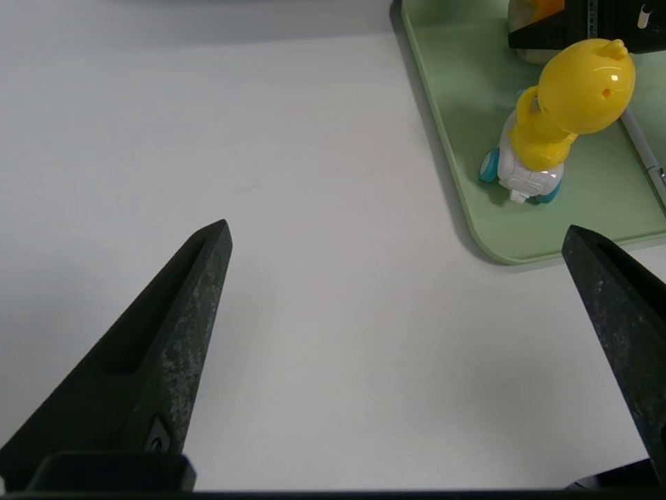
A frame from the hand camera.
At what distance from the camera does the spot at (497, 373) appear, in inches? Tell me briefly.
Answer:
Measured from the camera, the spot at (497, 373) is 11.5 in away.
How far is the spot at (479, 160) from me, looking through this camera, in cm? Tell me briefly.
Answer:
The depth of the spot at (479, 160) is 34.5 cm.
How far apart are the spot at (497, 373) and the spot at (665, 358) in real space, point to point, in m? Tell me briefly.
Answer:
The distance of the spot at (497, 373) from the spot at (665, 358) is about 0.226 m.
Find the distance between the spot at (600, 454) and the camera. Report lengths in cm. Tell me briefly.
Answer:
The distance from the camera to the spot at (600, 454) is 27.8 cm.
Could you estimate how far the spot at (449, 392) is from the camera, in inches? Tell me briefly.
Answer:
The camera is separated from the spot at (449, 392) by 11.2 in.
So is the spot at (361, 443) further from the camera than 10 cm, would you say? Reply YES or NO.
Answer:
YES
